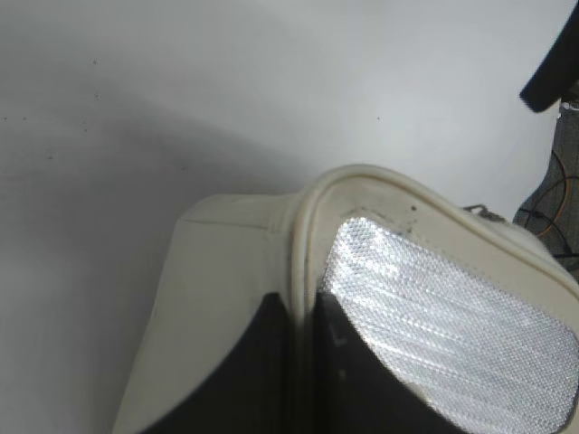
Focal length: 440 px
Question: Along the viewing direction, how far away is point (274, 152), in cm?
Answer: 29.1 centimeters

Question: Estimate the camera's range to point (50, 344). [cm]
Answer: 24.2 centimeters

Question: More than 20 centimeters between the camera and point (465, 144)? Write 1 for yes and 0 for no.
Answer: 1

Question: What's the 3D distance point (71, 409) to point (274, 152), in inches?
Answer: 7.4 inches

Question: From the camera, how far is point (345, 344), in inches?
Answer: 3.5 inches

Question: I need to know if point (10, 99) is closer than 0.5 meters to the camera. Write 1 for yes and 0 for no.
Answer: 1

